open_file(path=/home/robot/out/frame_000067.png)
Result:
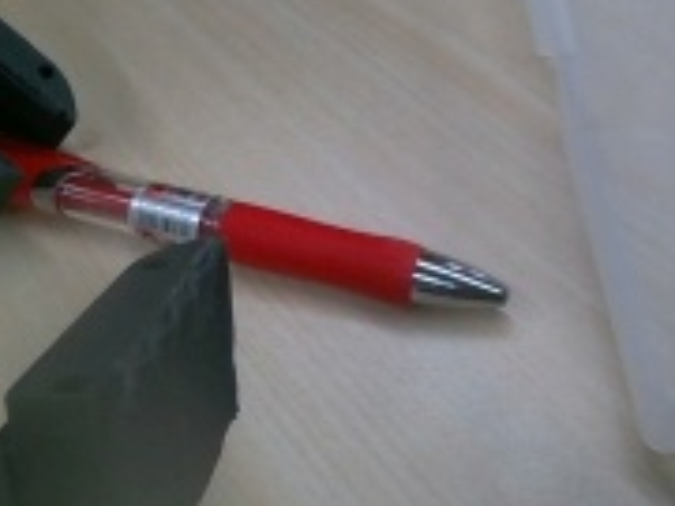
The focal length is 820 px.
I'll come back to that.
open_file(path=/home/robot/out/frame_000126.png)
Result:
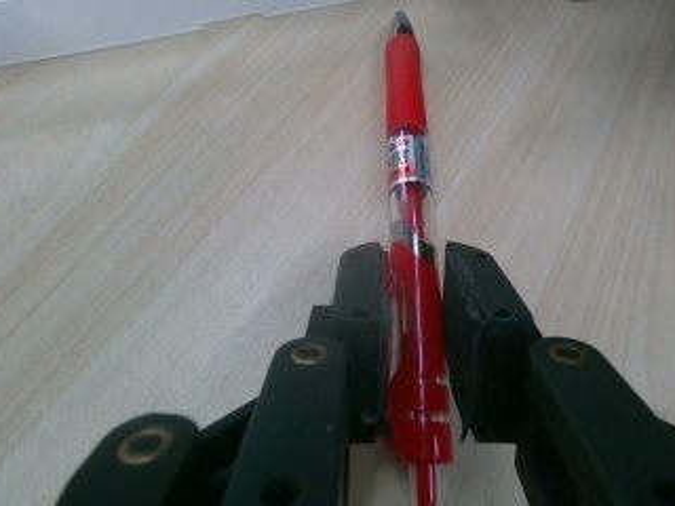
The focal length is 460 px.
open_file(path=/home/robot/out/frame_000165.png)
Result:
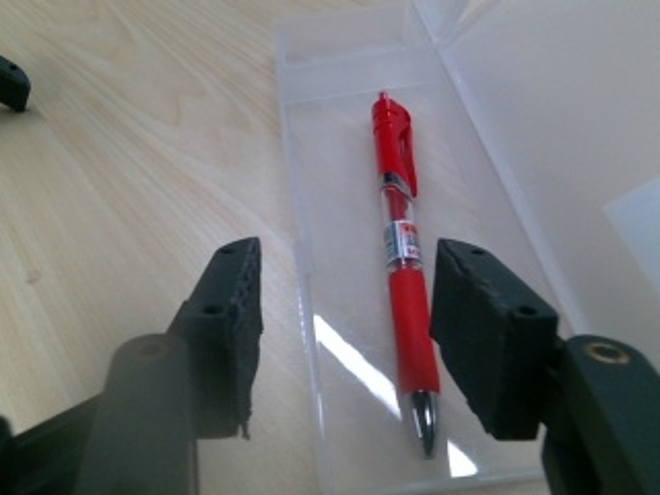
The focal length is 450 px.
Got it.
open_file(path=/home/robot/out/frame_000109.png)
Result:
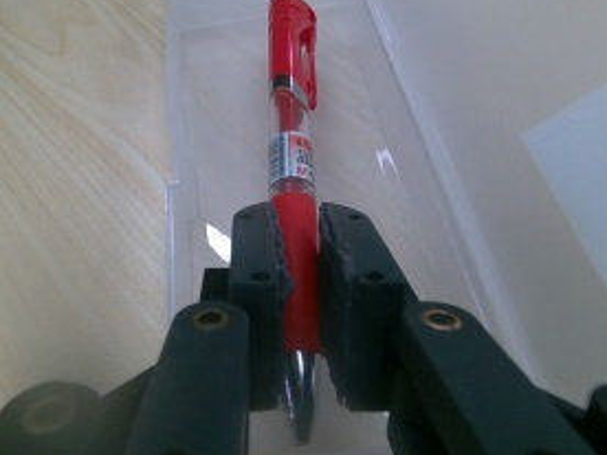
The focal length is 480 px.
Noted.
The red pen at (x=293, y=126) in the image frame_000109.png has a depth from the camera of 4.5 inches.
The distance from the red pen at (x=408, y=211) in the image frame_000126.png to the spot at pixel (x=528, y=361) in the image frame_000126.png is 2.1 inches.
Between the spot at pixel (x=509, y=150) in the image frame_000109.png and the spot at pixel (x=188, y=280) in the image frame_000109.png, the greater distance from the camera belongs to the spot at pixel (x=509, y=150) in the image frame_000109.png.
